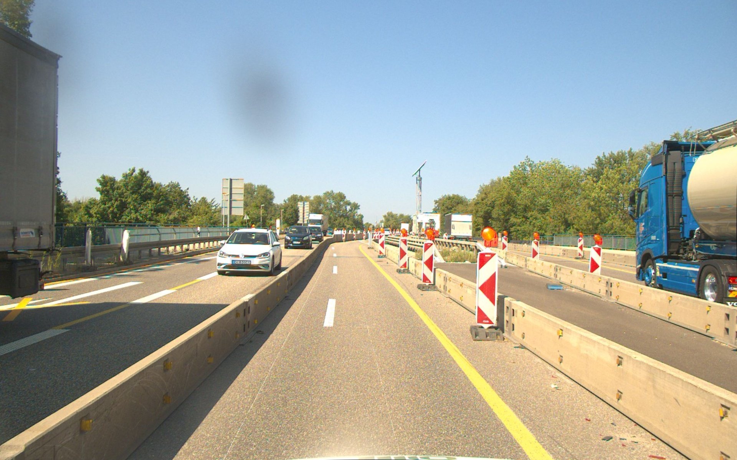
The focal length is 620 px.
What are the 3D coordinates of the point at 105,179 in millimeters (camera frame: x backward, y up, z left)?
(-55115, 3926, 23930)

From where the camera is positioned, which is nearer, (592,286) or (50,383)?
(50,383)

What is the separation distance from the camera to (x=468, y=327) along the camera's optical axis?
9749mm

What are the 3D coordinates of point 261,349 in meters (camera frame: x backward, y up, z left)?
(-7.84, -1.49, 1.43)

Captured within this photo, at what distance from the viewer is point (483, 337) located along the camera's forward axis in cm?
885

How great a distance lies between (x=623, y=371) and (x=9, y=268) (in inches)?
325

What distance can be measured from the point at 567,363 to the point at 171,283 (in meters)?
12.3

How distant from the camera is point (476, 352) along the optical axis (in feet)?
25.5

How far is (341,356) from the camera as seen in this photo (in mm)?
7446

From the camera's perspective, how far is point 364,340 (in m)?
8.56

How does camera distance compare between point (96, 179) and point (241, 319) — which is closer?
point (241, 319)

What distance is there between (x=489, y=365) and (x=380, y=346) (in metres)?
1.68

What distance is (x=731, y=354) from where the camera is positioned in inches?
316

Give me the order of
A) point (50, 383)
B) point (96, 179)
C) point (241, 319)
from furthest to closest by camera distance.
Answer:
point (96, 179) → point (241, 319) → point (50, 383)

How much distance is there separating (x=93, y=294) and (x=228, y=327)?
26.5 feet

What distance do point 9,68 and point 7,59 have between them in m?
0.11

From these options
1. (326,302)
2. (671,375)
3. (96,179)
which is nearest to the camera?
(671,375)

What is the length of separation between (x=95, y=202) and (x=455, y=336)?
5460cm

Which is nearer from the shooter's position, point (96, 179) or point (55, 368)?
point (55, 368)

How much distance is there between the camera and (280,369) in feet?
21.9

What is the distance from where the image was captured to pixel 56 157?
9.64m

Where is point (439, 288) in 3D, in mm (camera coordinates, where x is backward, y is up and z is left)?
(-16147, -1545, -1701)

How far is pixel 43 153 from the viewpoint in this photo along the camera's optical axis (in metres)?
9.31
